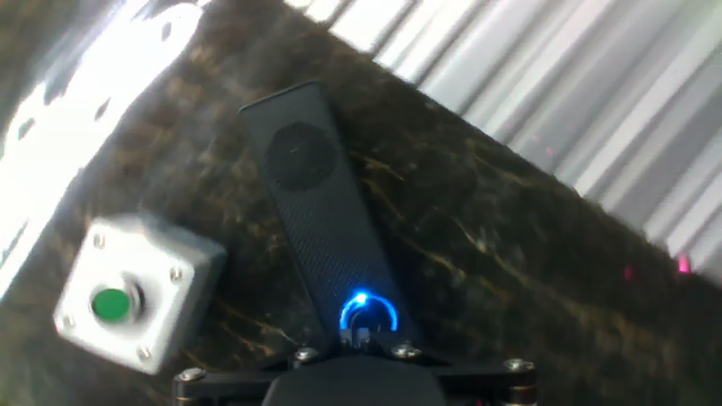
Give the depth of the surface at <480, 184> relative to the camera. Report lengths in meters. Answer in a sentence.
Its depth is about 0.370 m.

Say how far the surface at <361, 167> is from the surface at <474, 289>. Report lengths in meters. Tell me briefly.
About 0.122 m apart.

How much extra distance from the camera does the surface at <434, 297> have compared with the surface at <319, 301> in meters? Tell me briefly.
Close to 0.054 m.

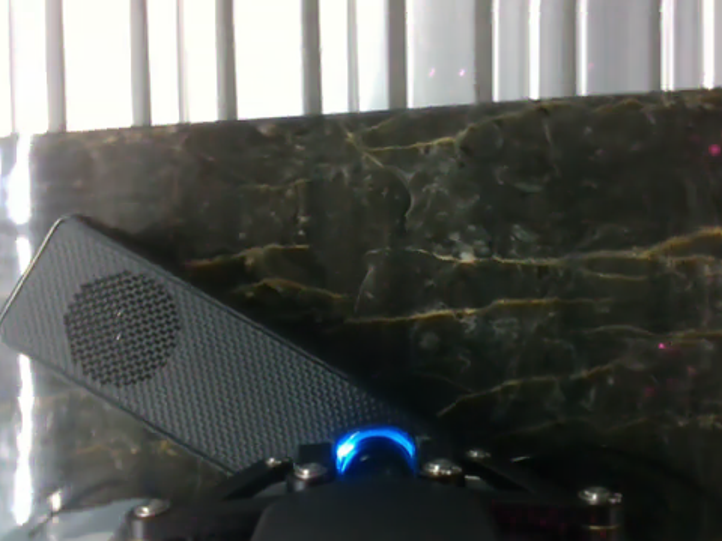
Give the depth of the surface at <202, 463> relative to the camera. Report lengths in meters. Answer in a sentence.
Its depth is about 0.325 m.

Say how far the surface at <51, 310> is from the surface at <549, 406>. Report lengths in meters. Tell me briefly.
About 0.216 m apart.

